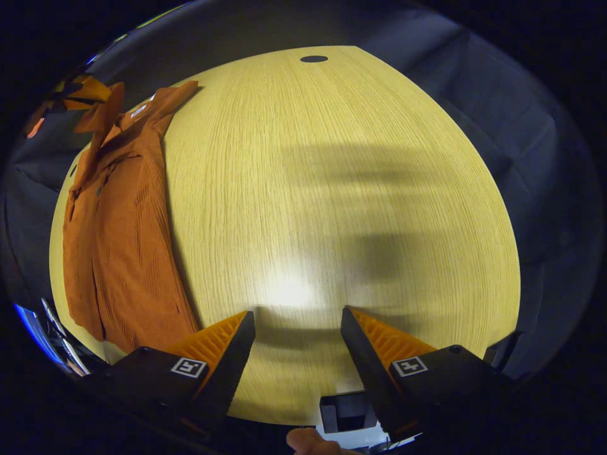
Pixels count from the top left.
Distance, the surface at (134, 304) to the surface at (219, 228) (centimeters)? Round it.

15 cm

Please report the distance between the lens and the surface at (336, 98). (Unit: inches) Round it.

8 in

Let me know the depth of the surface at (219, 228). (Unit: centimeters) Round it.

18 cm

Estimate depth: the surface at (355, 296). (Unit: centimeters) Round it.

14 cm

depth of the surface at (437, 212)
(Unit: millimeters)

153 mm

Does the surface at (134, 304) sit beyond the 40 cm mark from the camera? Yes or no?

No

